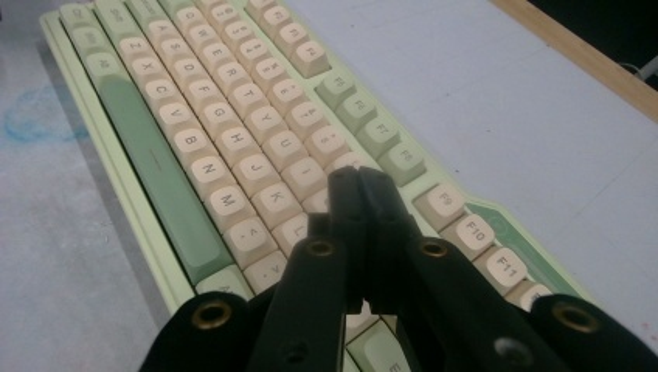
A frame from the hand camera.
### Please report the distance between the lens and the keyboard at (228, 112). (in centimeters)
17.2 cm

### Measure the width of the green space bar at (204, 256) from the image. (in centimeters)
1.7 cm

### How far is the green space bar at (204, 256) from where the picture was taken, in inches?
5.3 in

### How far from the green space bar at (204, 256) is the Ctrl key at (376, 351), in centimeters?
7.5 cm

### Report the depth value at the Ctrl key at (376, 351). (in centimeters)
12.4 cm

